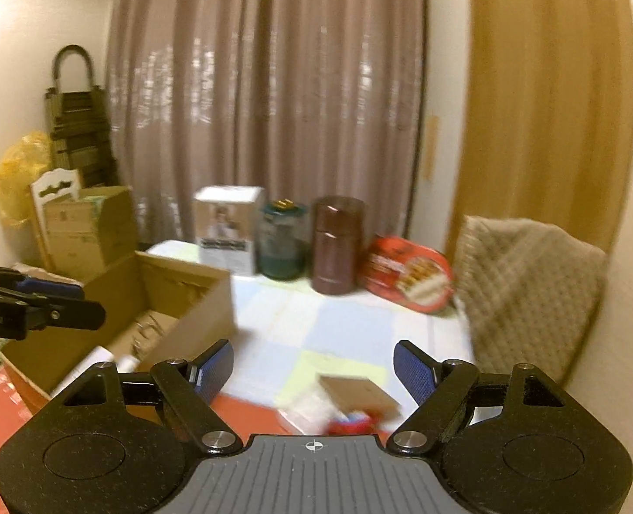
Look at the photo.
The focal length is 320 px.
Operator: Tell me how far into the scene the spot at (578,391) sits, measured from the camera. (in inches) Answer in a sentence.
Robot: In camera coordinates, the spot at (578,391) has a depth of 24.5in.
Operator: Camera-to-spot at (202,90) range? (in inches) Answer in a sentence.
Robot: The camera is separated from the spot at (202,90) by 54.7in.
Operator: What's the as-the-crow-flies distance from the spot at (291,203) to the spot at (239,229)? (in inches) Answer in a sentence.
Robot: Measured point to point, the spot at (291,203) and the spot at (239,229) are 5.3in apart.
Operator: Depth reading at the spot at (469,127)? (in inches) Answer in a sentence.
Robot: From the viewpoint of this photo, the spot at (469,127) is 23.6in away.
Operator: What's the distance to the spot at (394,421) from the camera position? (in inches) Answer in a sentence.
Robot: The estimated depth of the spot at (394,421) from the camera is 15.7in.
